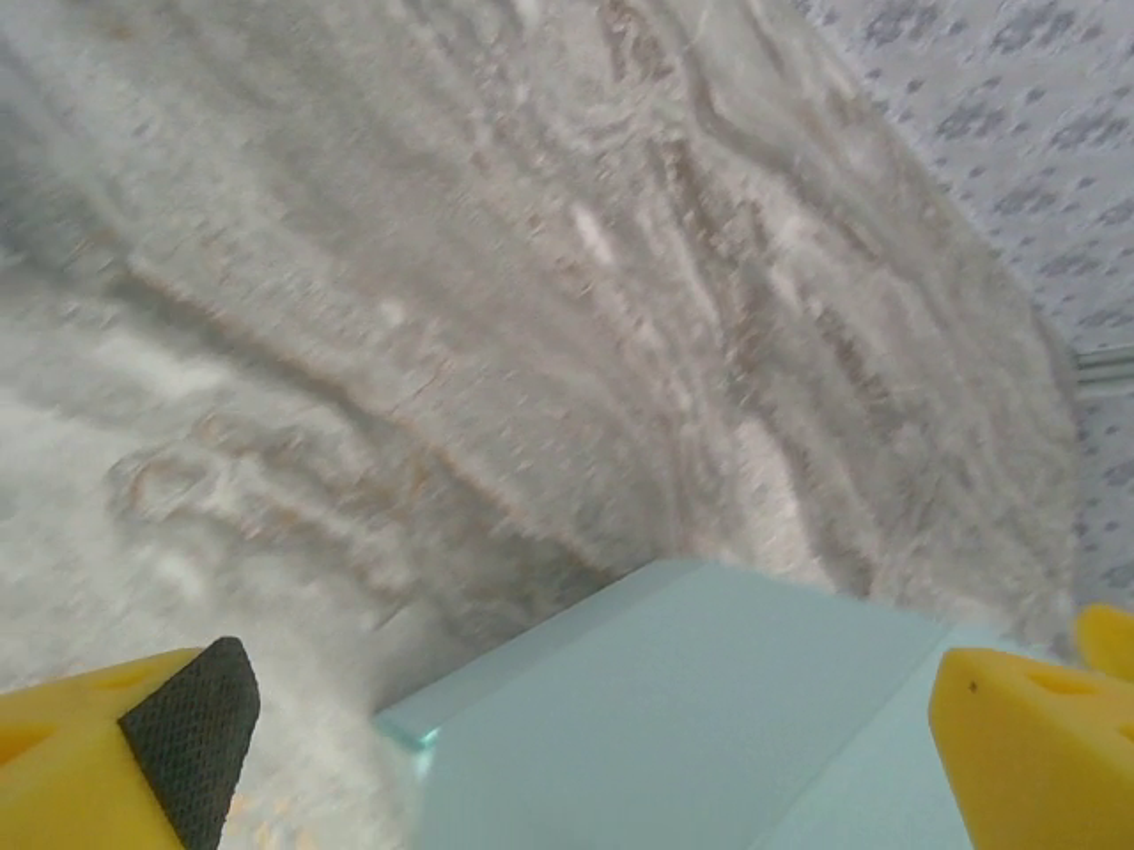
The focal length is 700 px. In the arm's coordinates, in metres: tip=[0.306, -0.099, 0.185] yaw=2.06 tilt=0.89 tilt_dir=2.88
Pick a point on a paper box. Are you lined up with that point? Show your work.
Paper box: at (709, 709)
Where the gripper would land if it went straight down: (243, 600)
Gap right in the image ≈ 0.104 m
Gap up in the image ≈ -0.030 m
Image right, in the arm's axes = (cos(yaw), sin(yaw)) = (cos(2.06), sin(2.06)) = (-0.470, 0.883)
Image up, in the arm's axes = (-sin(yaw), cos(yaw)) = (-0.883, -0.470)
Move = gap right × image right + gap up × image up = 0.104 × (-0.470, 0.883) + (-0.030) × (-0.883, -0.470) = (-0.022, 0.106) m
Goal = tip + move = (0.306, -0.099) + (-0.022, 0.106) = (0.284, 0.007) m
Distance to move = √((-0.022)² + 0.106²) = 0.108 m
Lined up (within 0.02 m)? 0.108 ≥ 0.02, so no
